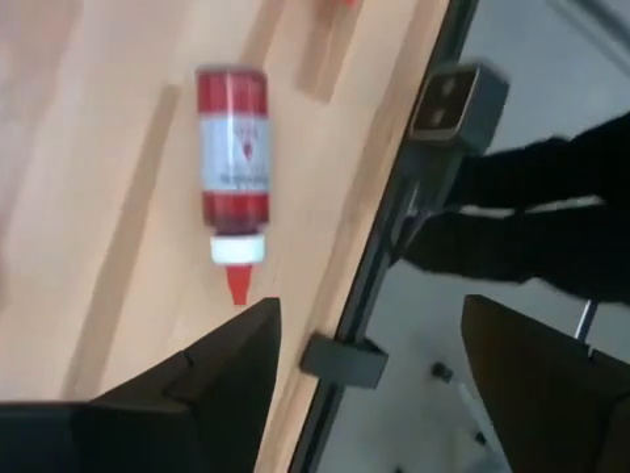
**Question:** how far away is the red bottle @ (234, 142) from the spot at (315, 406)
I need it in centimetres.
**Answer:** around 18.2 cm

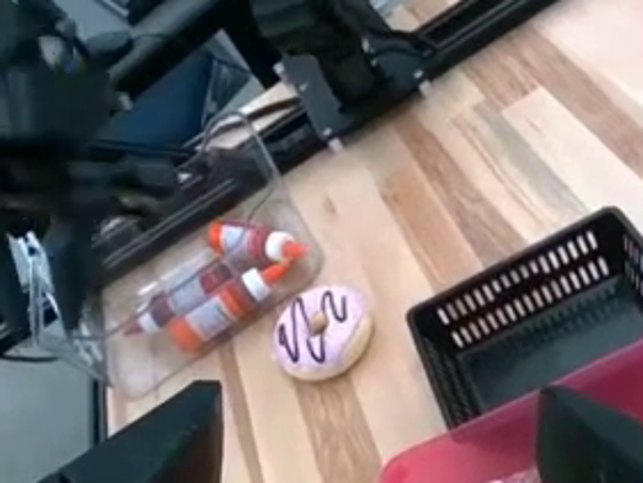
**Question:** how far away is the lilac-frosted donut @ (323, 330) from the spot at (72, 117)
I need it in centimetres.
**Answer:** around 26.9 cm

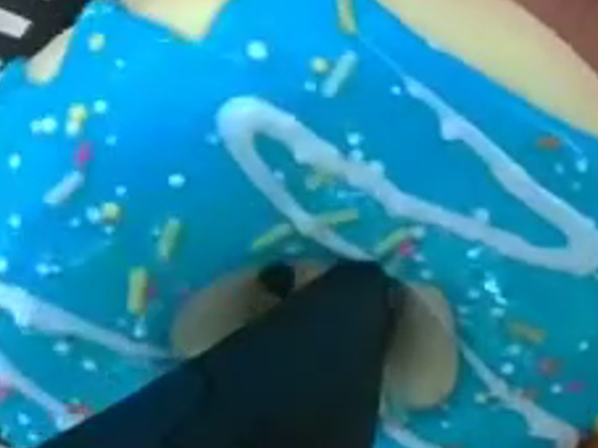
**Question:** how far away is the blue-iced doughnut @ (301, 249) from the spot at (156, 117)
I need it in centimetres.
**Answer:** around 2.0 cm

